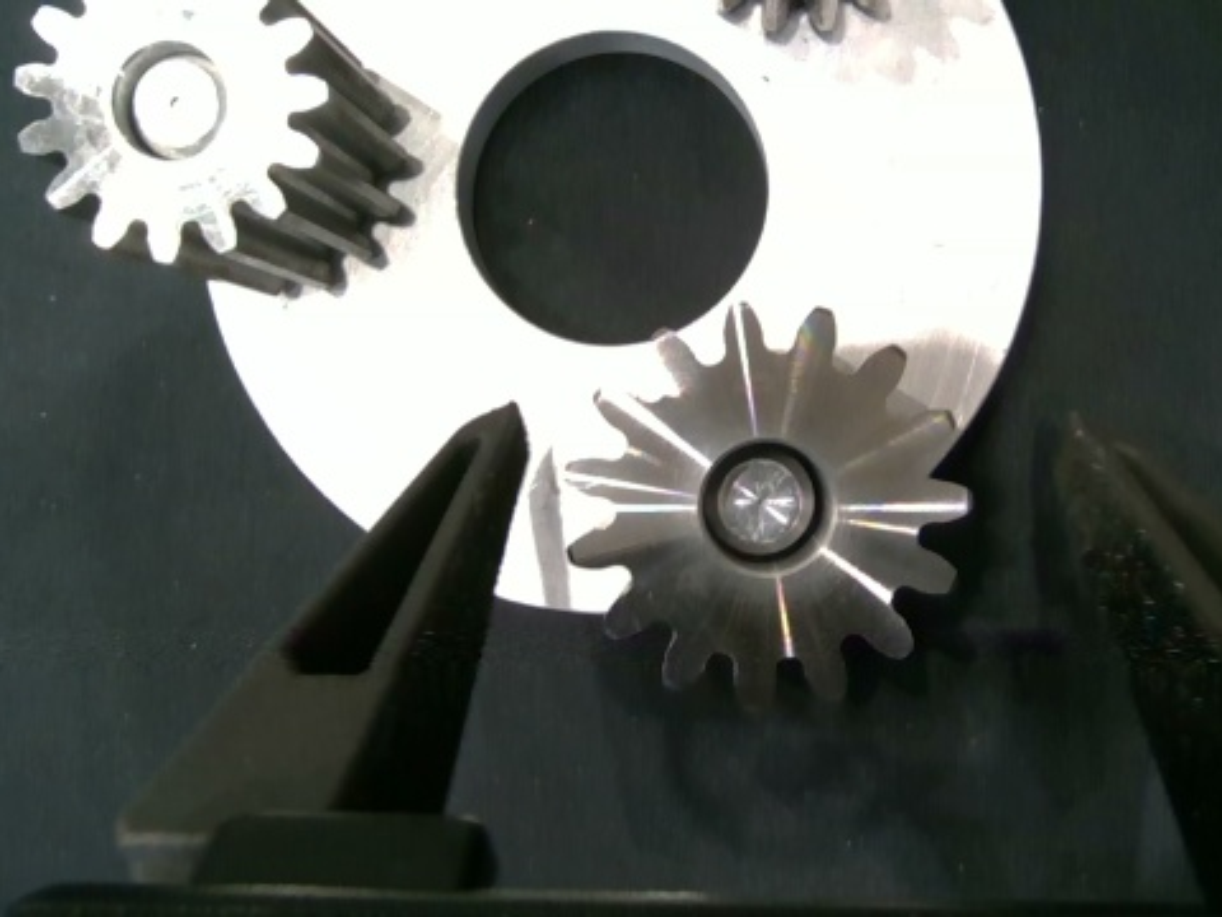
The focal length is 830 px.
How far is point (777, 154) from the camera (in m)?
0.132
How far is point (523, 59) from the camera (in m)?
0.133
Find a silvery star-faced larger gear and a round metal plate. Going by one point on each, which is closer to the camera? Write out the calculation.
Silvery star-faced larger gear: at (770, 487), depth ≈ 10.5 cm
Round metal plate: at (889, 113), depth ≈ 13.2 cm
Compare the depths: 10.5 < 13.2
Closer to the camera: silvery star-faced larger gear
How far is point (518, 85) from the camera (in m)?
0.137
